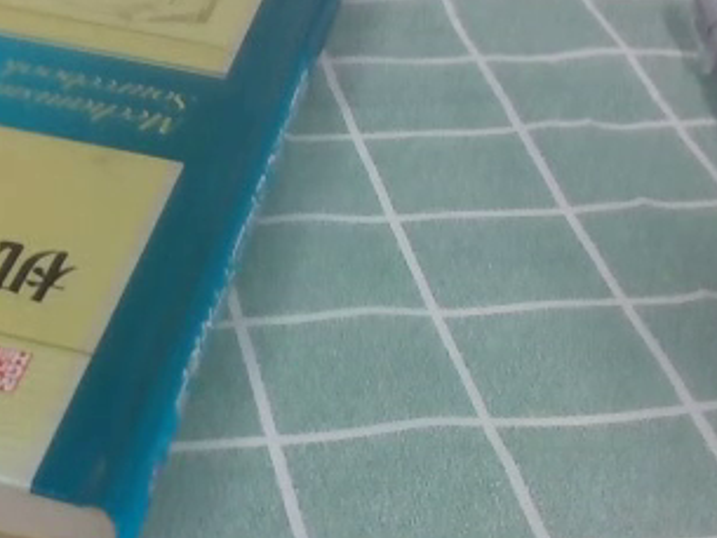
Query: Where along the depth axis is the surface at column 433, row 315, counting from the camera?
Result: 348 millimeters from the camera.
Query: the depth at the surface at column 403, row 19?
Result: 470 millimeters from the camera.
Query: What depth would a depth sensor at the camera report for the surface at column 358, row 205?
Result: About 382 millimeters.
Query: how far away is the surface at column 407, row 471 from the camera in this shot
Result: Around 303 millimeters.
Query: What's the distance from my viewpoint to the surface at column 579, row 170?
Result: The depth is 409 millimeters.
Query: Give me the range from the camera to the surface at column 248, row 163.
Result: I'd estimate 353 millimeters.
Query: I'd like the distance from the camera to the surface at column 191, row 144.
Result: Somewhere near 354 millimeters.
